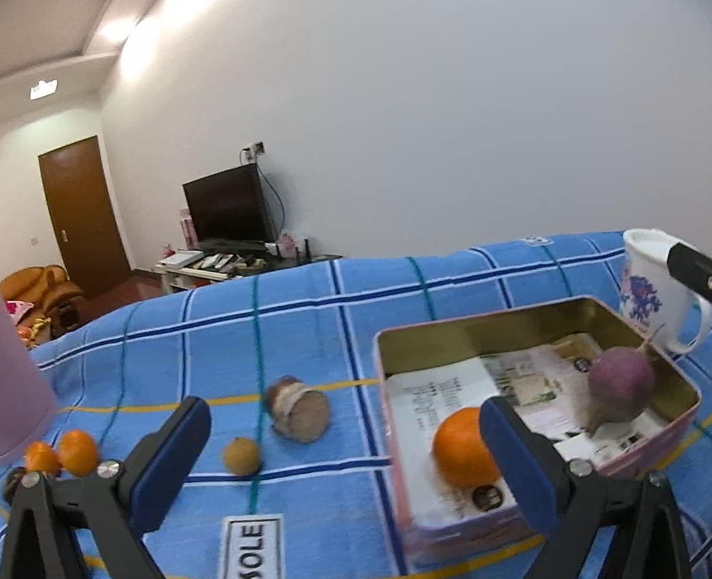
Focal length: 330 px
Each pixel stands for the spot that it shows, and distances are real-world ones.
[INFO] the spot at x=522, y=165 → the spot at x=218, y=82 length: 176 cm
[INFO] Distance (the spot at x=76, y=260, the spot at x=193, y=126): 270 cm
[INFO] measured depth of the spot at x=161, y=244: 284 cm
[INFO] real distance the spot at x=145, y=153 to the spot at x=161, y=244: 96 cm
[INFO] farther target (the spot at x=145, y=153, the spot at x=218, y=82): the spot at x=145, y=153
